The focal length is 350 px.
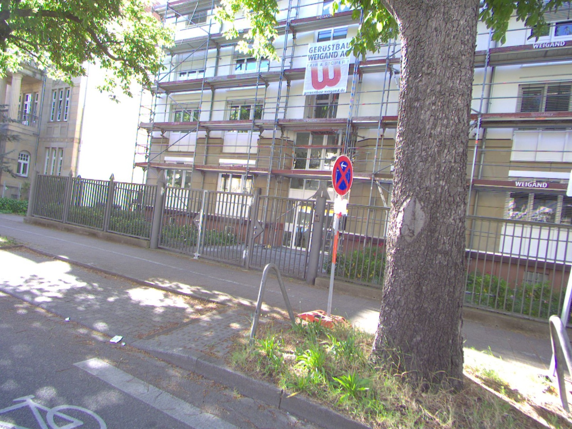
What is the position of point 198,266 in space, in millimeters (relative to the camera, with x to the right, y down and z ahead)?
(-2280, 1314, 9089)

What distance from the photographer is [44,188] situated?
14031mm

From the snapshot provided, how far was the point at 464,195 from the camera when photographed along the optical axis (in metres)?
3.28

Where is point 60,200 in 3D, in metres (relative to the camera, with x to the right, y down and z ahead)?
(-8.89, -0.53, 13.53)

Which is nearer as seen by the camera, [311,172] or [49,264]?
[49,264]

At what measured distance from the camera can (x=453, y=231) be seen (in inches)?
127

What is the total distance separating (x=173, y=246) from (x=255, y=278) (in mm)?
5266

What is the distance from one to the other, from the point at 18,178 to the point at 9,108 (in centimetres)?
455

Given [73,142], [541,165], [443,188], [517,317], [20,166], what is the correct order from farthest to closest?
[20,166]
[73,142]
[541,165]
[517,317]
[443,188]

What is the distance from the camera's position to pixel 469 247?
134 inches

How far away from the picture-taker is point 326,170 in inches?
609

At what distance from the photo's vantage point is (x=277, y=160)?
16.0m

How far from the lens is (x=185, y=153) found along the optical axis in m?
18.4

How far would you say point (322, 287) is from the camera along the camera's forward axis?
8.25 meters

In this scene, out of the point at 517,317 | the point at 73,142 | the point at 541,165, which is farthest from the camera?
the point at 73,142

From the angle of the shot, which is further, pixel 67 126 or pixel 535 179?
pixel 67 126

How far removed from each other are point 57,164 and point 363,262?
2379 cm

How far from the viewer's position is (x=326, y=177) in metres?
14.0

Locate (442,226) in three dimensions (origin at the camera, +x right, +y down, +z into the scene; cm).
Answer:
(140, 10, 323)

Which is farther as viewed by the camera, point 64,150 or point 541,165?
point 64,150

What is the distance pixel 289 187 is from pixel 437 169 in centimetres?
1284

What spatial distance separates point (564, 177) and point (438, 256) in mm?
10944

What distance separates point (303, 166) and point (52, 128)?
19.1 metres
